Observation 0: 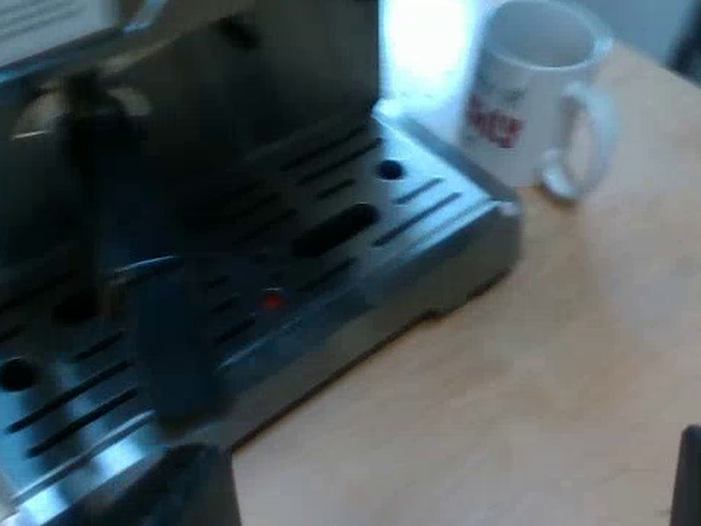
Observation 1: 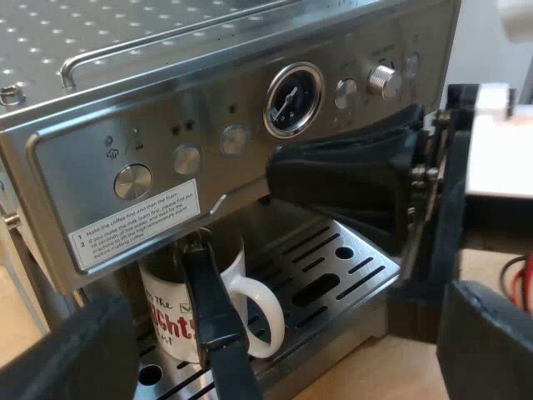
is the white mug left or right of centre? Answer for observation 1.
Left.
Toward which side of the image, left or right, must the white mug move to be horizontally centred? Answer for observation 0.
Left.
